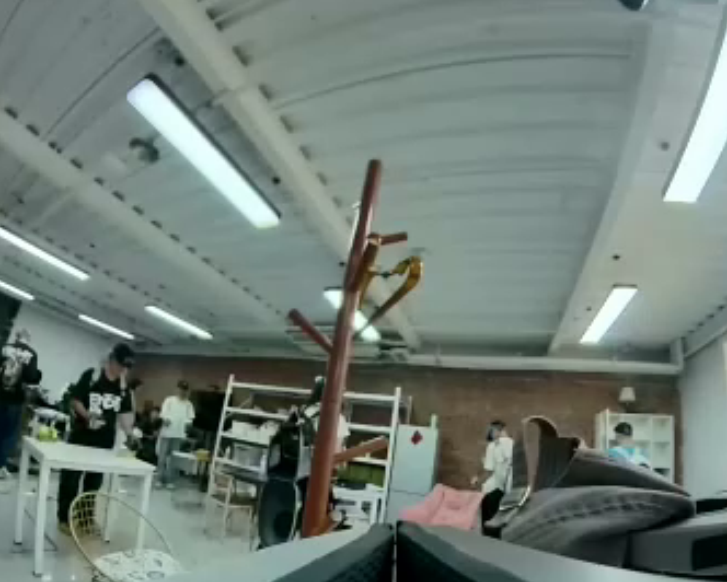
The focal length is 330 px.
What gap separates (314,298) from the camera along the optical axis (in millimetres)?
3971

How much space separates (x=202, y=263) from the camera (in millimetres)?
3488

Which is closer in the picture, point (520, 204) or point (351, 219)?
point (520, 204)

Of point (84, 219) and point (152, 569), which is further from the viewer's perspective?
point (84, 219)

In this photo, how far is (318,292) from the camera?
149.52 inches

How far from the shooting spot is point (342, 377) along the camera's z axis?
0.485 meters

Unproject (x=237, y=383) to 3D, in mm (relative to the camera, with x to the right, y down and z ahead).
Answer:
(-1853, 1307, 4522)

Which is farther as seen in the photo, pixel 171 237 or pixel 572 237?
pixel 171 237

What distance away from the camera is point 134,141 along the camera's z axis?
160.4cm

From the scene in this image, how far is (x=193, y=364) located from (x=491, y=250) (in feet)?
15.925

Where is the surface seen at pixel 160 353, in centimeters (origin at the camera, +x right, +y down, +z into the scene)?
(-363.8, 99.3, 535.8)

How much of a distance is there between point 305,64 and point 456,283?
2275 millimetres

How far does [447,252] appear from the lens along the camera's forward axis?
278.1 centimetres

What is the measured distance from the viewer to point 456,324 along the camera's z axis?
397.8cm

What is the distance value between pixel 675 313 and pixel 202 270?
17.002 ft

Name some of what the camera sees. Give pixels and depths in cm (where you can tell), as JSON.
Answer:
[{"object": "cap", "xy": [603, 513]}, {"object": "coat rack", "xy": [344, 351], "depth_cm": 50.1}]

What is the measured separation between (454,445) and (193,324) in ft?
13.176

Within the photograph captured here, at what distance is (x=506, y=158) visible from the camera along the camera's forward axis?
1878 millimetres
